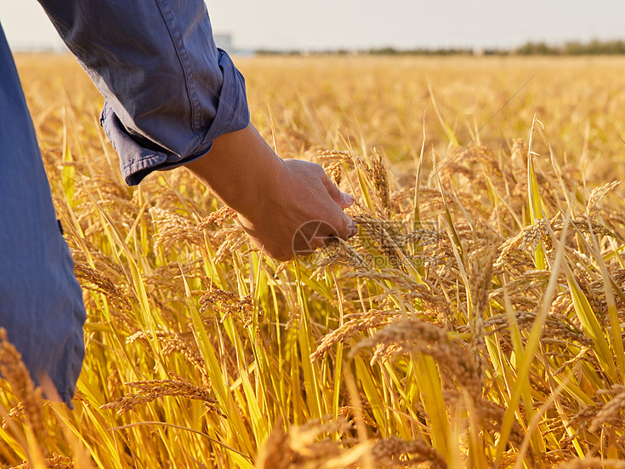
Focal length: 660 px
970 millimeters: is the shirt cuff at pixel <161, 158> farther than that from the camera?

No.

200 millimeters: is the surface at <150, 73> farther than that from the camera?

Yes.

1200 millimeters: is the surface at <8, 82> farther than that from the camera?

No.

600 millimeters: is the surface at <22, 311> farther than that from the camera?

No.

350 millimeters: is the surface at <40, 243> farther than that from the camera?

Yes.

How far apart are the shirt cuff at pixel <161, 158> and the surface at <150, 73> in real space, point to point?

9.4 centimeters.

